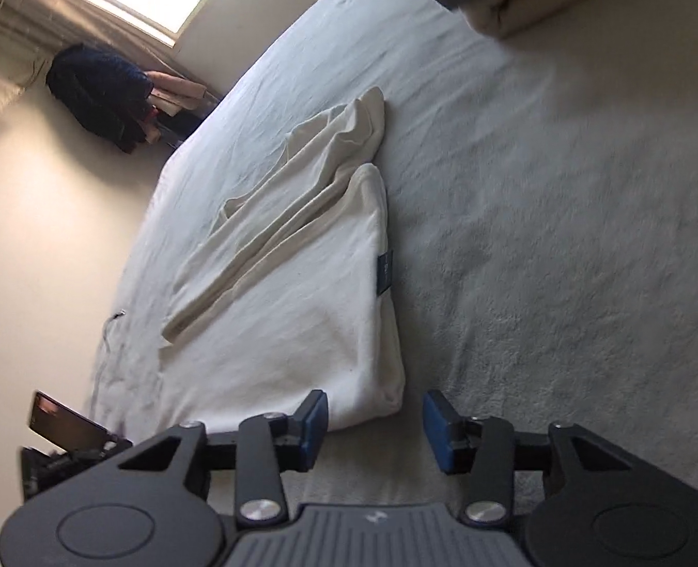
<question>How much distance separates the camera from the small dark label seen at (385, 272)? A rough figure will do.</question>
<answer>about 0.20 metres</answer>
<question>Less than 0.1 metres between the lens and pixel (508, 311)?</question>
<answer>no</answer>
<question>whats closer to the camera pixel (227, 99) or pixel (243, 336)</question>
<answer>pixel (243, 336)</answer>
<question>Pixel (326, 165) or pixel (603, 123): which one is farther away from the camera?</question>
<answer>pixel (326, 165)</answer>
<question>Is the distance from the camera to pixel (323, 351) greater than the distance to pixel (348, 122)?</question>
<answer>no</answer>
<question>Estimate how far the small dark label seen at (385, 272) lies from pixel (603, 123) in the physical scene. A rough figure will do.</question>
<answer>about 0.14 metres</answer>
